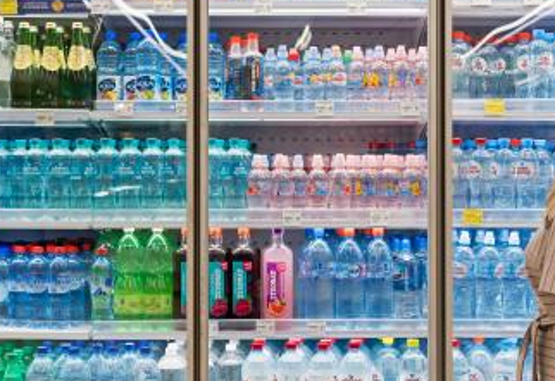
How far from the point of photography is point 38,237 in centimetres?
330

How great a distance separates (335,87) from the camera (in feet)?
10.4

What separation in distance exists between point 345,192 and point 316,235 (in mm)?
211

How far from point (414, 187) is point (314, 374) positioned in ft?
2.54

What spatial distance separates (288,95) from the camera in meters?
3.21

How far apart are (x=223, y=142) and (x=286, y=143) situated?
0.33 metres

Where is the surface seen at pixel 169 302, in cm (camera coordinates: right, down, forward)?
(-38, 40, 308)

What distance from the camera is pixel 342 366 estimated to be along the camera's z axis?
3126mm

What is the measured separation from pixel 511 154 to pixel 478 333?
69 centimetres

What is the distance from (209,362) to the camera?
2937 mm

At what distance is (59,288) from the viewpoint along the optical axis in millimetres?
3189

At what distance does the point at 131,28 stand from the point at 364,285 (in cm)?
129

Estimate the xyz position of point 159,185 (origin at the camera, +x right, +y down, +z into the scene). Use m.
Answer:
(-0.42, -0.02, 3.15)

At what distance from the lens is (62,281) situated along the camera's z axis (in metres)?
3.19

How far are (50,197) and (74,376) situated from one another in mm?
655

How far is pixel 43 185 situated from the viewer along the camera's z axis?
125 inches

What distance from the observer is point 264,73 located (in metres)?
3.20

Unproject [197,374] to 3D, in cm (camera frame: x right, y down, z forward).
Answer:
(-26, 60, 279)
